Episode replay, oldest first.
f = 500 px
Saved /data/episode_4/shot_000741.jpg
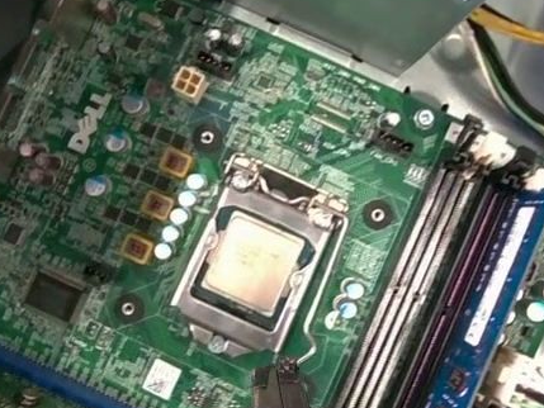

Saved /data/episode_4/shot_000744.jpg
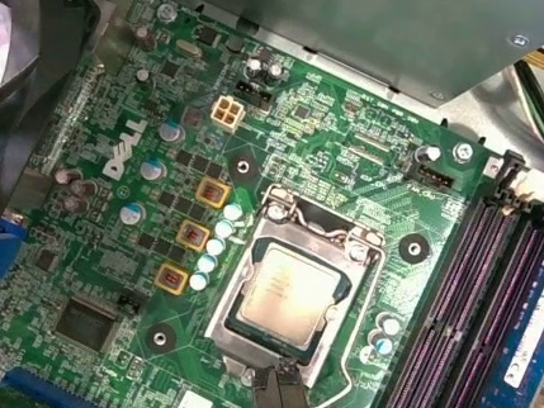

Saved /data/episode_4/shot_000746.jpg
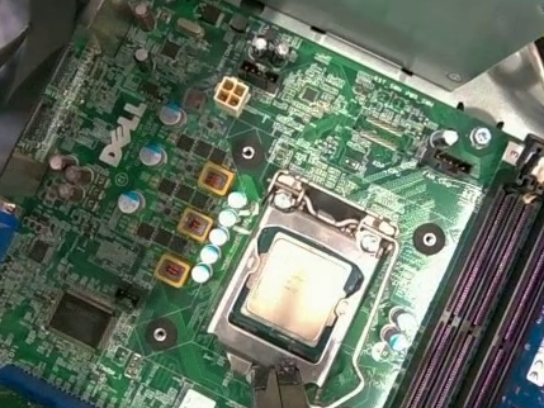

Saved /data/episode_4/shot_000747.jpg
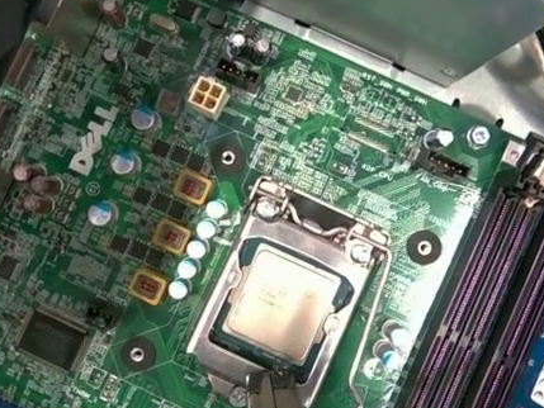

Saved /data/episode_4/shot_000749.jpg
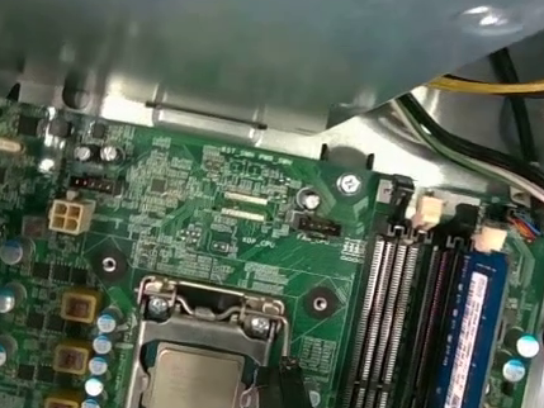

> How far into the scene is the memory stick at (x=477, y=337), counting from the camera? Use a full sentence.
From where the picture was taken, the memory stick at (x=477, y=337) is about 16.0 centimeters away.
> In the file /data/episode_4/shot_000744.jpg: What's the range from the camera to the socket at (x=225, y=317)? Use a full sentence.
Looking through the camera, the socket at (x=225, y=317) is about 19.4 centimeters away.
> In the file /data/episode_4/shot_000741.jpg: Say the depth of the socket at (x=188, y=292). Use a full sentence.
From the lens, the socket at (x=188, y=292) is about 19.4 centimeters away.
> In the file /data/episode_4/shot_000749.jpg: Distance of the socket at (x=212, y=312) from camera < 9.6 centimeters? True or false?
false
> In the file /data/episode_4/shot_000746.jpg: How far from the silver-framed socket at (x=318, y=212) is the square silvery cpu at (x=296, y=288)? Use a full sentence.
The Euclidean distance from the square silvery cpu at (x=296, y=288) to the silver-framed socket at (x=318, y=212) measures 2.9 centimeters.
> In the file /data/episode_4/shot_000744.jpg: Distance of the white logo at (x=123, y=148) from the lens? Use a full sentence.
Measured from the camera, the white logo at (x=123, y=148) is 20.0 centimeters away.
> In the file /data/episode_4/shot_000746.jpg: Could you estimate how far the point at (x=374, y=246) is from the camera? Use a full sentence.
From the lens, the point at (x=374, y=246) is about 19.1 centimeters away.
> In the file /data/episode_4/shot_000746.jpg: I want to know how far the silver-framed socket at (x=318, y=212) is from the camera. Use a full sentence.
The distance from the camera to the silver-framed socket at (x=318, y=212) is 18.6 centimeters.
